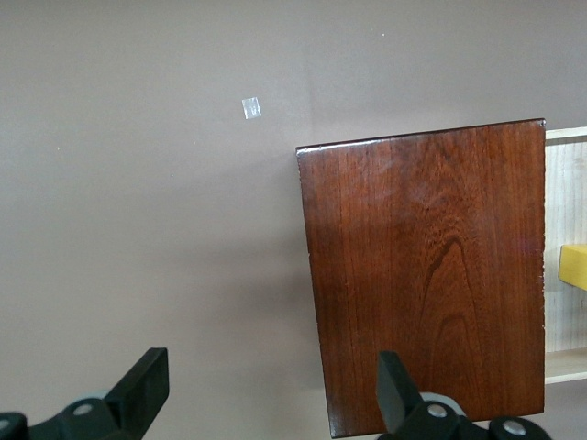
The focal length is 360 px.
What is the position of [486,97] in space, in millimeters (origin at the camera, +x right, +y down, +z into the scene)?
(301, -200, 557)

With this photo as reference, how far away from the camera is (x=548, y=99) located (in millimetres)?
559

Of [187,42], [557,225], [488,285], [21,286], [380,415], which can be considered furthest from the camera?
[21,286]

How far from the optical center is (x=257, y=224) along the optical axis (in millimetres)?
586

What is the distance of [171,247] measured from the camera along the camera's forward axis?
0.590 metres

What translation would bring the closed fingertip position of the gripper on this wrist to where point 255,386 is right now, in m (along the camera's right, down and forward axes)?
(-0.063, 0.230, 0.472)

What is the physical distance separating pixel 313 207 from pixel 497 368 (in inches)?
11.21

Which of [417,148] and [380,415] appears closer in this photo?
[417,148]

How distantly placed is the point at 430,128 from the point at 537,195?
9.12 inches

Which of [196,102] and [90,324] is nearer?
[196,102]

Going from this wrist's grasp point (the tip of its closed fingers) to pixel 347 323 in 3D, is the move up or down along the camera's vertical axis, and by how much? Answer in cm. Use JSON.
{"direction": "down", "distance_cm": 4.8}

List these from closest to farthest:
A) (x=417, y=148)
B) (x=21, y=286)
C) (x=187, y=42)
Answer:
(x=417, y=148), (x=187, y=42), (x=21, y=286)

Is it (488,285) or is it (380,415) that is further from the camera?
(380,415)

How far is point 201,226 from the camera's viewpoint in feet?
1.921

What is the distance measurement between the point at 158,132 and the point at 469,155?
447 millimetres

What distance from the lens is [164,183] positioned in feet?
1.878

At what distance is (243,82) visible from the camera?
21.56 inches

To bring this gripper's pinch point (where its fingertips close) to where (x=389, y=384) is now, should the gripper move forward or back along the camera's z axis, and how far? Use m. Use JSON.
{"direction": "back", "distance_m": 0.036}

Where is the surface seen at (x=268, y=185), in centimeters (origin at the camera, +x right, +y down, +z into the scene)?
(-4.5, -6.2, 57.6)

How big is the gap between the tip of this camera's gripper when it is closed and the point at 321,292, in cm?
22.7

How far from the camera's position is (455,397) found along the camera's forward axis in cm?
41.2

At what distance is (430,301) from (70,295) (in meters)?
0.576

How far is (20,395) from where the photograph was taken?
2.074 ft

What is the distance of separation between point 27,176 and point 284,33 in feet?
1.536

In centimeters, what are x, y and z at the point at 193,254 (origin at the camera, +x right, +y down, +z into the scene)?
(-17.1, 5.1, 59.3)

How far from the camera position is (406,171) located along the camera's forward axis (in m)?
0.365

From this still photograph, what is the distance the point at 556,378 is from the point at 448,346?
0.613ft
